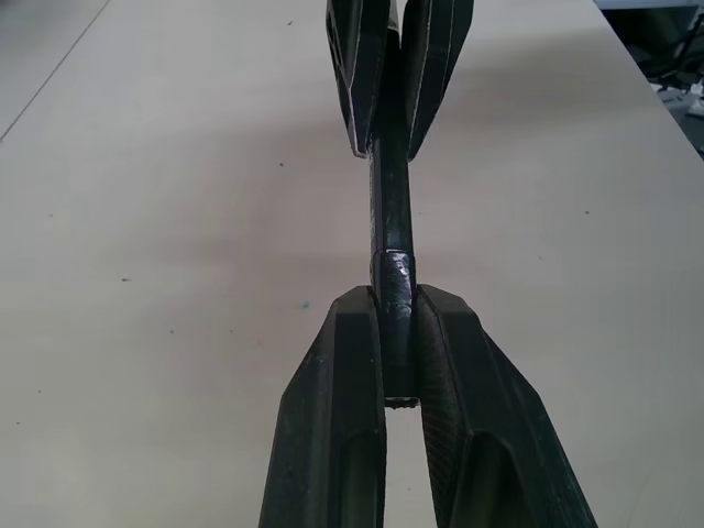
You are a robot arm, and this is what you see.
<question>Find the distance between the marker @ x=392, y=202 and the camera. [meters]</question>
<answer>0.102 m.</answer>
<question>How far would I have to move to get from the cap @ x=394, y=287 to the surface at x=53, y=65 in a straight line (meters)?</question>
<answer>0.352 m.</answer>
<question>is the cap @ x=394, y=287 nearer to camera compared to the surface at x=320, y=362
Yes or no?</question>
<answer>No.</answer>
